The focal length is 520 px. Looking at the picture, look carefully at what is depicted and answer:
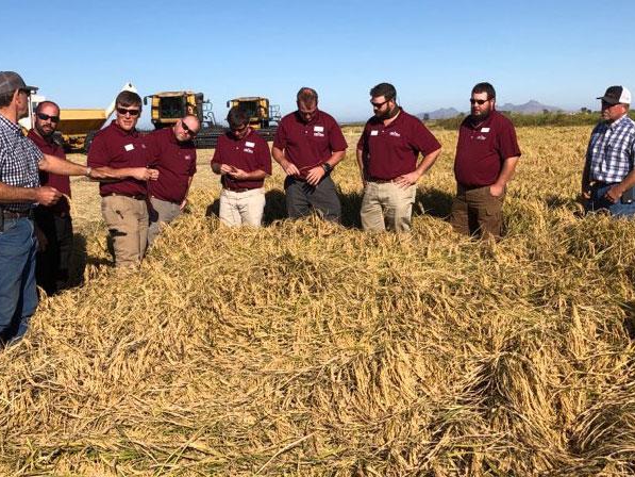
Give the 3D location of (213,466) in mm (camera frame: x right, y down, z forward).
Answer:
(-522, 1143, 2600)

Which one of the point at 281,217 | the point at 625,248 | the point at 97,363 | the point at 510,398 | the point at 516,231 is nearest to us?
the point at 510,398

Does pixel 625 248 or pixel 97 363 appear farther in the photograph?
pixel 625 248

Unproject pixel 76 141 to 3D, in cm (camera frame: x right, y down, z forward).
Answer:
(-1175, -474, 2531)

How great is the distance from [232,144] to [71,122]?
2202 cm

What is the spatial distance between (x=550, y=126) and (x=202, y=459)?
4445cm

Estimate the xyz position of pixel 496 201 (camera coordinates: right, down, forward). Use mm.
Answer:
(1898, -390, 5486)

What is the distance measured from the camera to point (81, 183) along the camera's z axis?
15074 mm

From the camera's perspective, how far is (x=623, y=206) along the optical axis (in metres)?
5.12

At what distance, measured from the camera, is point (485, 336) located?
11.2ft

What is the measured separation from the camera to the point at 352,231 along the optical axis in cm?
558

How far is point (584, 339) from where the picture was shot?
10.9ft

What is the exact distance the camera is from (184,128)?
609 centimetres

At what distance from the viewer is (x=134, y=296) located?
13.8ft

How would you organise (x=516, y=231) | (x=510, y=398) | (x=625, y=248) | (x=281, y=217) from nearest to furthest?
(x=510, y=398) → (x=625, y=248) → (x=516, y=231) → (x=281, y=217)

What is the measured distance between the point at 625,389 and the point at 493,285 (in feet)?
4.10

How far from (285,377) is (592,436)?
1719mm

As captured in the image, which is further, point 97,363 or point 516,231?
point 516,231

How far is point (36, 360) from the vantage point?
3.46m

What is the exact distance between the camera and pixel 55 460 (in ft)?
8.84

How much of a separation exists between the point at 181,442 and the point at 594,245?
12.3ft

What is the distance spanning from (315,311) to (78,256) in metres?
3.95

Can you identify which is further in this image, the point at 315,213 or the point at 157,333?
the point at 315,213
